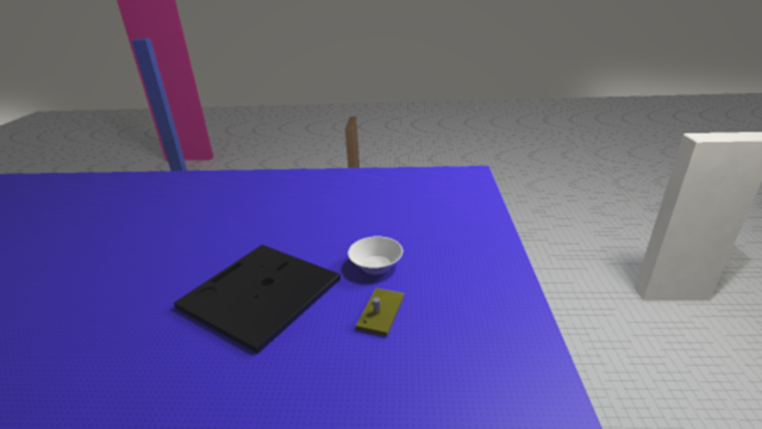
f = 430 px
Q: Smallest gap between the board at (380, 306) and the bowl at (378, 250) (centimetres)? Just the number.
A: 3.6
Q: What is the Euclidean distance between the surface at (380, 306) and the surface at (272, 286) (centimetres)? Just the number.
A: 20.2
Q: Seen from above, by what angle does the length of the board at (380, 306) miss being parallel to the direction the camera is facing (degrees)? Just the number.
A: 20
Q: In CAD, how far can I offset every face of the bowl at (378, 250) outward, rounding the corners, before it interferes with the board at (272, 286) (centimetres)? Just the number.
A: 3.2
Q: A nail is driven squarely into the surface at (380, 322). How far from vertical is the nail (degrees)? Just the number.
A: 0
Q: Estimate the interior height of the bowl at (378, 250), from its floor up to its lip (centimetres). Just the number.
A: 3.1
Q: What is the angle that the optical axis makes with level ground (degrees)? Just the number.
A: 29
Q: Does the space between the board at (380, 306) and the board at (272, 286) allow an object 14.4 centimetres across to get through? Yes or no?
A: No.
